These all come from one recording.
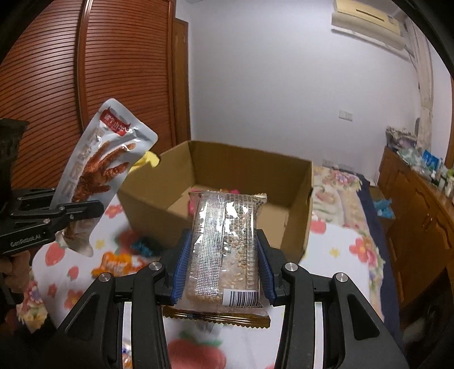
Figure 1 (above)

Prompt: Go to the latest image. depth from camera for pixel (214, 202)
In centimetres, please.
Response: The camera is separated from pixel (214, 202) by 12 cm.

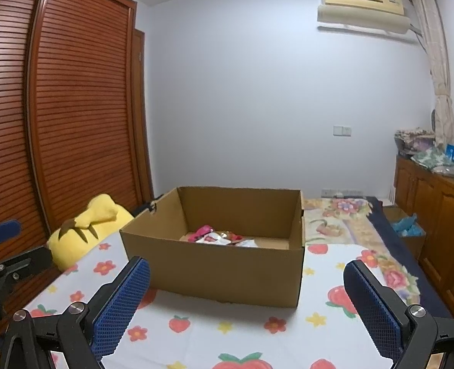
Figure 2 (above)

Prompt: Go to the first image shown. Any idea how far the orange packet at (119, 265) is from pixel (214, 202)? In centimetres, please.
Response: A straight line from the orange packet at (119, 265) to pixel (214, 202) would be 24 cm long.

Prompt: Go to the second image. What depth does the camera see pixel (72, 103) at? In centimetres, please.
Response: The distance from the camera to pixel (72, 103) is 87 cm.

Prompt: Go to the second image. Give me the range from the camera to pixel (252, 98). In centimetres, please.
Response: The distance from the camera to pixel (252, 98) is 204 cm.

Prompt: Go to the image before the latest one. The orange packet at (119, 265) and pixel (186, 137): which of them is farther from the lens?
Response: Of the orange packet at (119, 265) and pixel (186, 137), the one with the larger depth is pixel (186, 137).

